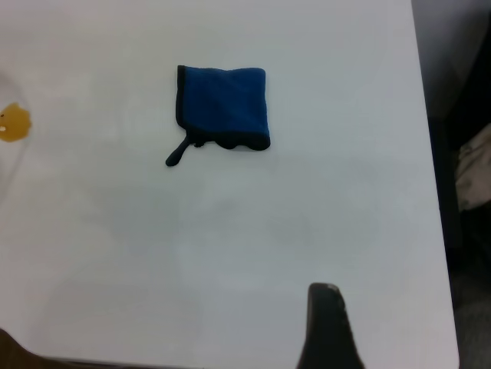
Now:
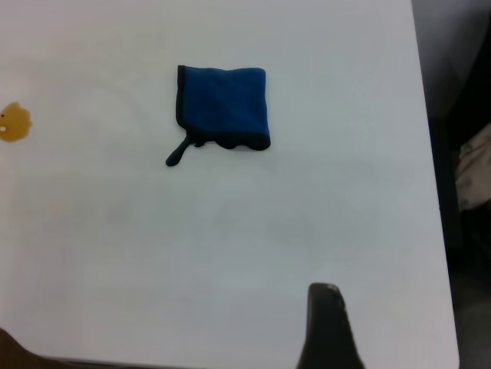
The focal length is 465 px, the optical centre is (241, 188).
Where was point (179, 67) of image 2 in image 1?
[179, 67]
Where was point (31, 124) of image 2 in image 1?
[30, 125]
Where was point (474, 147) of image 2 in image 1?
[474, 148]
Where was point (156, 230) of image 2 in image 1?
[156, 230]
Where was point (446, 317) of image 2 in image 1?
[446, 317]
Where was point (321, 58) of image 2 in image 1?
[321, 59]
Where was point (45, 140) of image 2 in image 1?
[45, 140]
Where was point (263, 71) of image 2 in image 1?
[263, 71]
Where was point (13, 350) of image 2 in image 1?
[12, 350]
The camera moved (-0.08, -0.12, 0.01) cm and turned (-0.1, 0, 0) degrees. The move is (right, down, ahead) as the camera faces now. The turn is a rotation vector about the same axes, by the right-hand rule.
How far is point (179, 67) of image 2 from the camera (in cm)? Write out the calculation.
In image 1: (179, 67)
Lens distortion: small
Corrected for the turn = (179, 67) rotated by (0.1, 0, 0) degrees = (179, 66)
Parallax in y = 66 - 67 = -1 px, too small to triangulate
Estimated depth: about 60.1 cm
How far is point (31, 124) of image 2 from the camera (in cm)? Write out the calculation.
In image 1: (30, 125)
Lens distortion: small
Corrected for the turn = (30, 125) rotated by (0.1, 0, 0) degrees = (30, 124)
Parallax in x = 30 - 31 = -1 px, too small to triangulate
Estimated depth: about 56.1 cm
